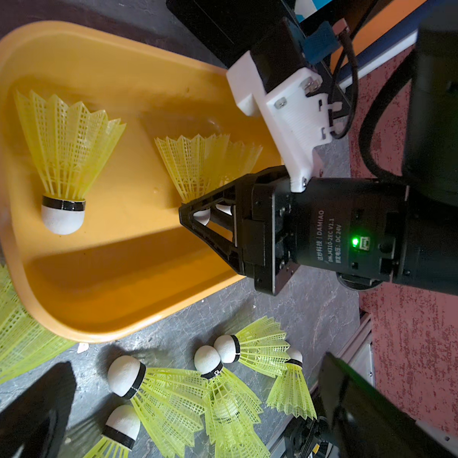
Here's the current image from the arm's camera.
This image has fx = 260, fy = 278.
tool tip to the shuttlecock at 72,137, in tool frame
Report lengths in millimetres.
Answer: 72 mm to the left, 64 mm up and 93 mm forward
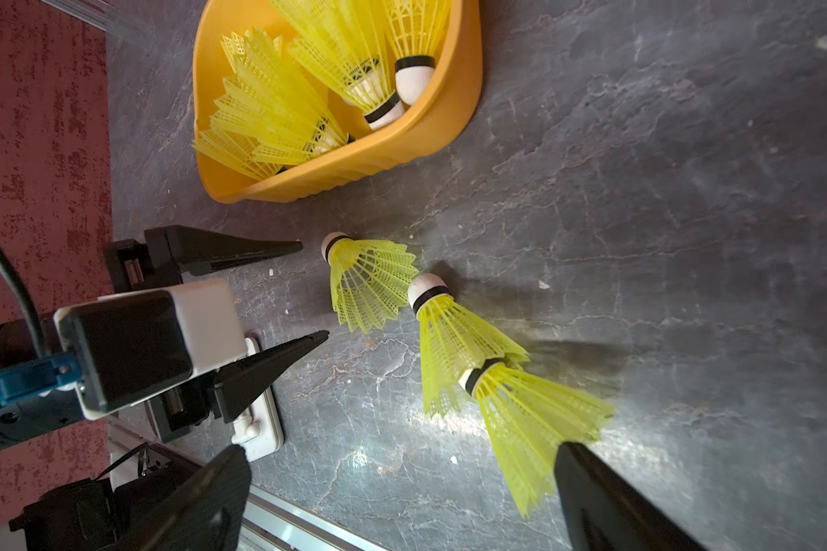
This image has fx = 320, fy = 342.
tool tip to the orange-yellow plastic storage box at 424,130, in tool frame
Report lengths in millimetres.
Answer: 11 mm to the right, 78 mm up and 133 mm forward
